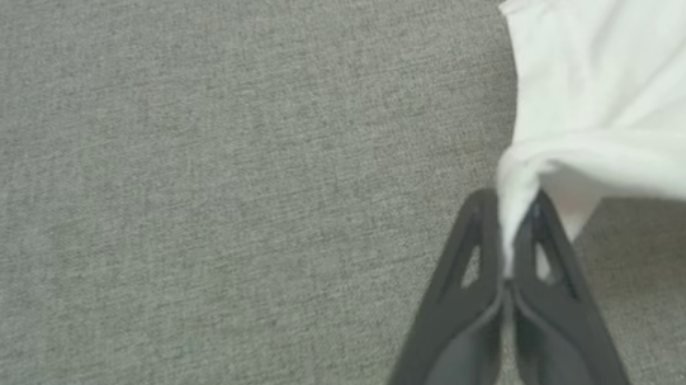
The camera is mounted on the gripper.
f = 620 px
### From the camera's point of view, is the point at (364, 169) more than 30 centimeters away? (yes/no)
No

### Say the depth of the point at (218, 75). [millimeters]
About 209 millimeters

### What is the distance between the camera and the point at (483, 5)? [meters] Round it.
About 0.20 meters

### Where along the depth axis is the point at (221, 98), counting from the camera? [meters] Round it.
About 0.20 meters

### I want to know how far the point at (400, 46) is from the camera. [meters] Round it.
About 0.20 meters

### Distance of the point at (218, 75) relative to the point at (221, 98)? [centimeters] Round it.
About 1 centimeter

